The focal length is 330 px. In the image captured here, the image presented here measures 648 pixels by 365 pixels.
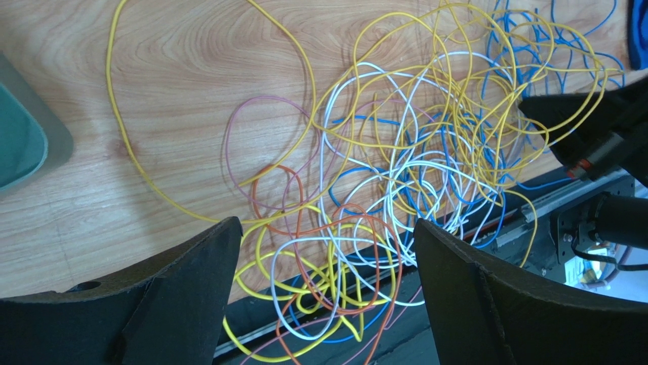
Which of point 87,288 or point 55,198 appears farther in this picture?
point 55,198

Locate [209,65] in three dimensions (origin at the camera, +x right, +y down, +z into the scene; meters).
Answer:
(-0.074, -0.075, 0.204)

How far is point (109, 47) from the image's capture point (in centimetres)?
17.8

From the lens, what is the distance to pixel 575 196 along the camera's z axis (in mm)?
415

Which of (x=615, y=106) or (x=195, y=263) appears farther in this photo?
(x=615, y=106)

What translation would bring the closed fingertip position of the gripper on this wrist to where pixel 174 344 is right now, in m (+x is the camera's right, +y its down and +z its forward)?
(-0.039, 0.022, -0.065)

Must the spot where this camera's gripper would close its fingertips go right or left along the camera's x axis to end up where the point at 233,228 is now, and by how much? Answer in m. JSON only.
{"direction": "left", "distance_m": 0.038}

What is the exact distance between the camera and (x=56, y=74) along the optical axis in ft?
0.556

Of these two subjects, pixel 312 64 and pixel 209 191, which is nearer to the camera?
pixel 209 191

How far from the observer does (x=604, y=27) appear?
1.349ft

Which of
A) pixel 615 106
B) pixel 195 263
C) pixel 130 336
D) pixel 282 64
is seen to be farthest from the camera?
pixel 615 106

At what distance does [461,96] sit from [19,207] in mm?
327

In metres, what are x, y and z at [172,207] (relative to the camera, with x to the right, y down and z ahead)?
(-0.096, 0.014, 0.202)

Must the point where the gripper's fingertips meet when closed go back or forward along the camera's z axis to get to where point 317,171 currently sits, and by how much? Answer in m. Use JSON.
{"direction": "forward", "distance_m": 0.095}

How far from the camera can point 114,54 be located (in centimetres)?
18.0

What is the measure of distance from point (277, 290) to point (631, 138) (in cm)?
28.3

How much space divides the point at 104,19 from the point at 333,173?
167 mm

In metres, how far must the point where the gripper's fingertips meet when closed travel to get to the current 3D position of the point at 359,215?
0.113

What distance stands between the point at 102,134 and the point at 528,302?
209 mm

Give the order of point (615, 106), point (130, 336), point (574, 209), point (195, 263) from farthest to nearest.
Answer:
1. point (574, 209)
2. point (615, 106)
3. point (195, 263)
4. point (130, 336)

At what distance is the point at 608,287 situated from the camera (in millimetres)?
466

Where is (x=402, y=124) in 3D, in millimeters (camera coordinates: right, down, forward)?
(60, -50, 267)

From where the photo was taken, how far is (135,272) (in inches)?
3.29

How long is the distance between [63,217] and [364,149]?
198mm

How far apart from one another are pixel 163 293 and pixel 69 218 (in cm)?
14.4

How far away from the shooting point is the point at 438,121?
0.277m

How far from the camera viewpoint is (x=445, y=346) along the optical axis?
0.352 ft
